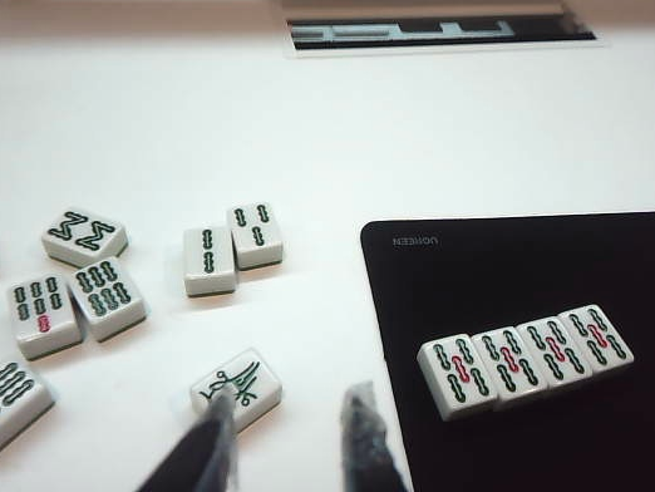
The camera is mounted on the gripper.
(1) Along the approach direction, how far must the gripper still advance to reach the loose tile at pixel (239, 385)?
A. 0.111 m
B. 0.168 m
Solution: B.
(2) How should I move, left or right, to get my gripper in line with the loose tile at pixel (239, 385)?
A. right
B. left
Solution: B.
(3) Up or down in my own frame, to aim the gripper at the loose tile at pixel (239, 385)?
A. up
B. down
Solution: B.
